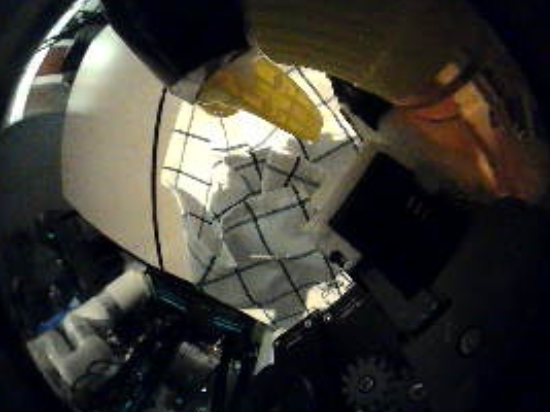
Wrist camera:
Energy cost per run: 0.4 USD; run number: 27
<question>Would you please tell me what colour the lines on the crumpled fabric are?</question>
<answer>The lines on the fabric are dark, close to black.</answer>
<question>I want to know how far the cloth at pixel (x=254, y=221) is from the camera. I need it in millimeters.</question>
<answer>179 millimeters</answer>
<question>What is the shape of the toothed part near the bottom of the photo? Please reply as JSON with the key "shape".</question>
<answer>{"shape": "round gear"}</answer>
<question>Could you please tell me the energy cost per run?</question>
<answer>The energy cost per run is 0.4 USD.</answer>
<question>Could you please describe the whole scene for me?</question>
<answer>This is a dim, wide-angle view from a gripper, with dark mechanical parts around the edges. In the middle, a pale cloth with a dark grid pattern lies crumpled and partly lit by bright light. A yellow object sits above it, and a smooth pale surface is to the left.</answer>
